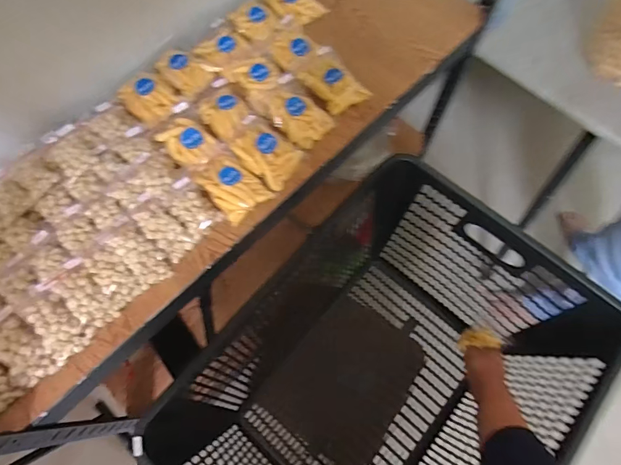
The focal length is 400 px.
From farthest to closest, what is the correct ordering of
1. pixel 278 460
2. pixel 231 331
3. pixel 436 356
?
pixel 436 356 → pixel 278 460 → pixel 231 331

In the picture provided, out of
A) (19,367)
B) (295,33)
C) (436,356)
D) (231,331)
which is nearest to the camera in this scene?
(19,367)

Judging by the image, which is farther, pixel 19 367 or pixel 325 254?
pixel 325 254

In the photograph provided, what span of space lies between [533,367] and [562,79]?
0.557 meters

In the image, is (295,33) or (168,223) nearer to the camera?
(168,223)

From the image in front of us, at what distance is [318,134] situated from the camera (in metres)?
0.557

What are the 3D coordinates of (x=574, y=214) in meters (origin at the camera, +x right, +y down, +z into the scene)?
(0.896, -0.062, 1.357)

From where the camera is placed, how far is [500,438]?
1.469 ft

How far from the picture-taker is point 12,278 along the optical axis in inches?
17.96

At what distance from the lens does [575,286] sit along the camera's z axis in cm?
56.9

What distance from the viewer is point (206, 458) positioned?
571mm

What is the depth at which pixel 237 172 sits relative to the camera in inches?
20.41

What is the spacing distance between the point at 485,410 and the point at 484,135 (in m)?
1.141

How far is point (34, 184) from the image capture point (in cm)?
48.8

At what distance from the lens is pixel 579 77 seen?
770 millimetres

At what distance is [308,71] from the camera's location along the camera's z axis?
58.1 cm

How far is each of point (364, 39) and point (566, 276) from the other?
464 millimetres

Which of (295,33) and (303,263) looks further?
(303,263)

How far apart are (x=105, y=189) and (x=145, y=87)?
16.4 centimetres

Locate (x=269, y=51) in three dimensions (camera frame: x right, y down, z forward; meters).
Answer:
(-0.061, -0.269, 0.593)

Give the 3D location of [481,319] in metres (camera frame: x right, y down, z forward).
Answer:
(0.327, 0.167, 0.764)

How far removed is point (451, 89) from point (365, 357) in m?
0.574
